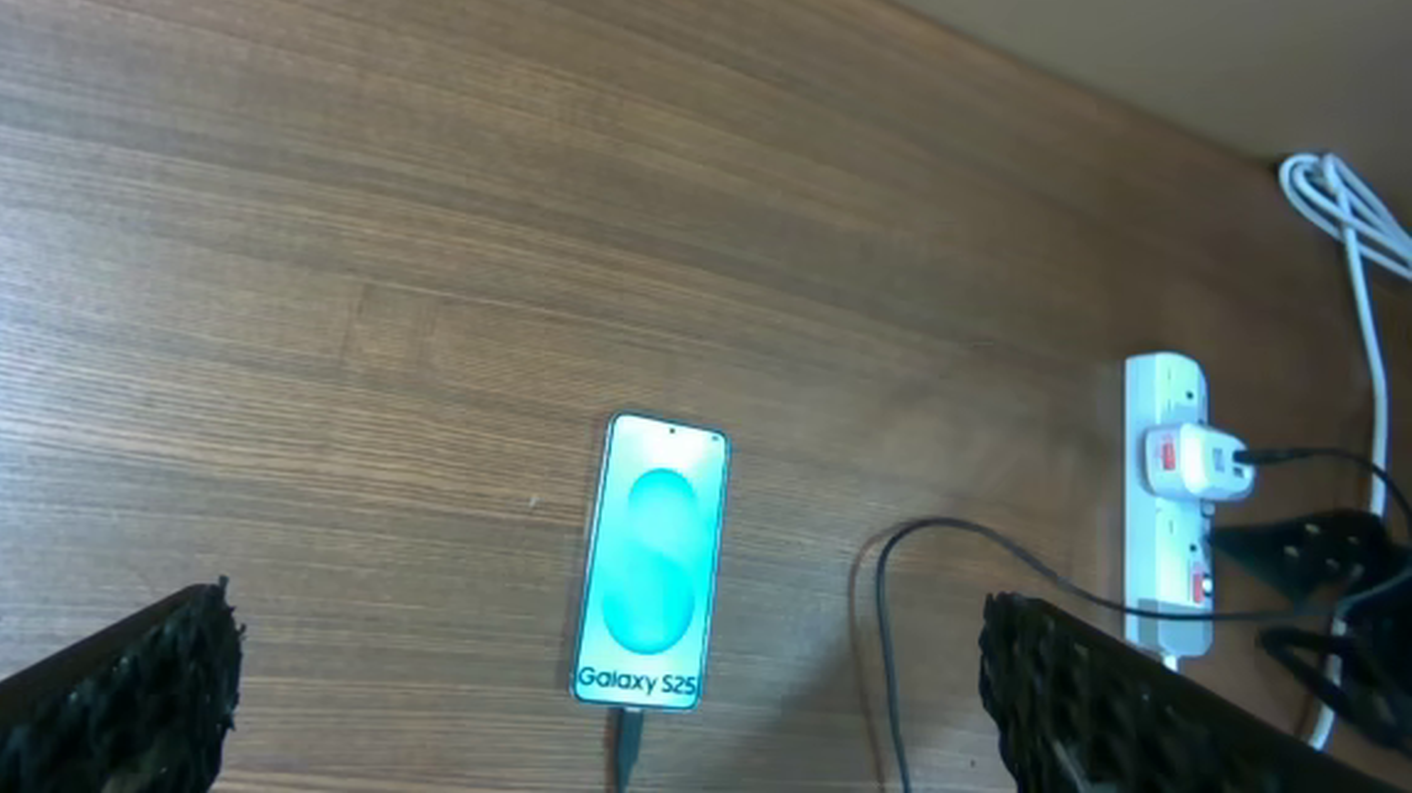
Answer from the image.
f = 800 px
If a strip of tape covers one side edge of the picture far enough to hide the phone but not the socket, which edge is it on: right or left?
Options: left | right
left
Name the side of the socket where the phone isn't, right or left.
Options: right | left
right
